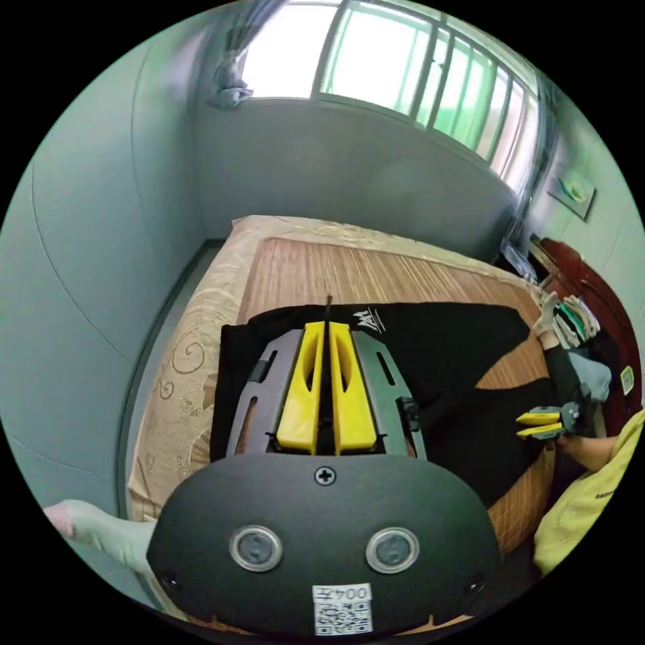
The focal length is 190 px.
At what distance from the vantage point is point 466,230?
148.4cm

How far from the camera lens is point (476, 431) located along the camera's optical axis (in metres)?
0.293

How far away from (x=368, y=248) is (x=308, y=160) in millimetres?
1037

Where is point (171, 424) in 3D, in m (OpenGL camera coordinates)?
(-0.232, -0.144, -0.205)

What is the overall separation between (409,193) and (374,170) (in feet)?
1.209

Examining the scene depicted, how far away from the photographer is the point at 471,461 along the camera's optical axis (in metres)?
0.252

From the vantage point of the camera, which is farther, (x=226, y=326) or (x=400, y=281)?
(x=400, y=281)

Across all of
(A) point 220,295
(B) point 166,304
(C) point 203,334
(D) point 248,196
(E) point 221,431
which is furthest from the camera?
(D) point 248,196

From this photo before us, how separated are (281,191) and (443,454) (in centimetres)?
173.8

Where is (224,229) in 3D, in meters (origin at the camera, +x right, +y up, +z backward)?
(-0.927, 0.906, -1.442)

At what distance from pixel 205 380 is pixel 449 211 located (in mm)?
2111

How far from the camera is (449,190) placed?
117.2 centimetres

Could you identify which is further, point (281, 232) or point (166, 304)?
point (166, 304)

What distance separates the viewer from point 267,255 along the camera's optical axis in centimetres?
51.4

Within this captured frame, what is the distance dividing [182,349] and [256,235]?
0.452 meters

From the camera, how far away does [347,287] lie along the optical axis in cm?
51.1

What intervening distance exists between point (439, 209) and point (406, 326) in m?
1.644

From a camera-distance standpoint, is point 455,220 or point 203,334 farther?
point 455,220

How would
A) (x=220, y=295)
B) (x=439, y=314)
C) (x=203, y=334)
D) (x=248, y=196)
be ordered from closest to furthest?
(x=203, y=334)
(x=220, y=295)
(x=439, y=314)
(x=248, y=196)

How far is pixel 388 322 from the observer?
1.467ft

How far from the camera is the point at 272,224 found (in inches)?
25.23

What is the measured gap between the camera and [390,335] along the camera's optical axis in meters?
0.423

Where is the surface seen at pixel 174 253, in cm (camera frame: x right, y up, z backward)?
(-106.6, 52.8, -101.4)
